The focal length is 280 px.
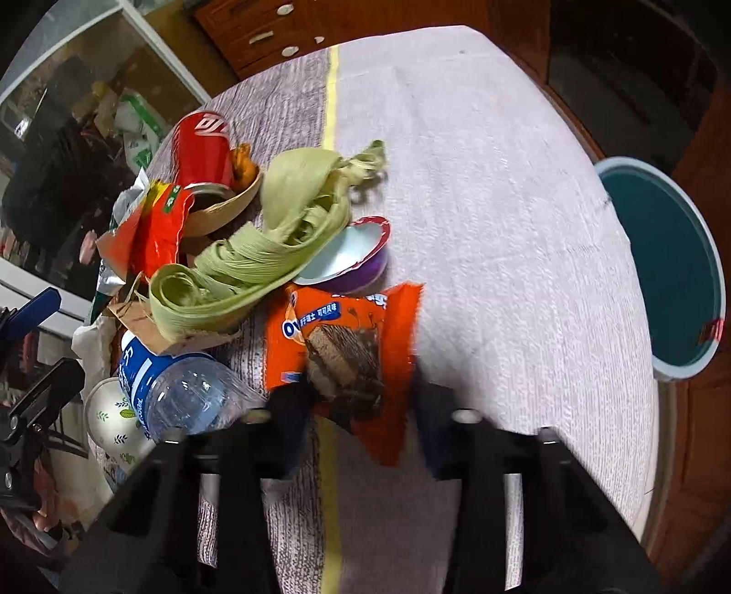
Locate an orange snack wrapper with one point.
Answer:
(347, 338)

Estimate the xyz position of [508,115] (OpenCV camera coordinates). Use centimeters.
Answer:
(12.0, -14.6, 17.1)

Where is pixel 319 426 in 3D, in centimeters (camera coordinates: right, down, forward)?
(-2.3, 7.1, 14.0)

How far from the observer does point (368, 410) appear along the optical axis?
0.096 m

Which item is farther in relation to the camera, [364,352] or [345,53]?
[345,53]

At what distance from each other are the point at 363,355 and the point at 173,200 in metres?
0.156

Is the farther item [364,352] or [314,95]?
[314,95]

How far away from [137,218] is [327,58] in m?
0.335

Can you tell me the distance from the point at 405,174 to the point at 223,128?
15.7 centimetres

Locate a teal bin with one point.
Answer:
(672, 270)

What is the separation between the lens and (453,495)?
0.108 meters

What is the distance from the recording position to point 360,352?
0.101m

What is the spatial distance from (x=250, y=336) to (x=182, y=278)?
0.066 metres

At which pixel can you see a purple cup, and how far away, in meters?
[352,261], 0.130 meters

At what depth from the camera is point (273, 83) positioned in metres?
0.304

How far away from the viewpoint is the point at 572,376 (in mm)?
109

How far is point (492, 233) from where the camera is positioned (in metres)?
0.147

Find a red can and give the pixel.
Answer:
[201, 146]

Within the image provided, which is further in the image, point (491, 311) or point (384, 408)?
point (491, 311)

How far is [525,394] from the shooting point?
0.115 m

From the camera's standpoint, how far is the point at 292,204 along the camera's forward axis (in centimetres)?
13.6
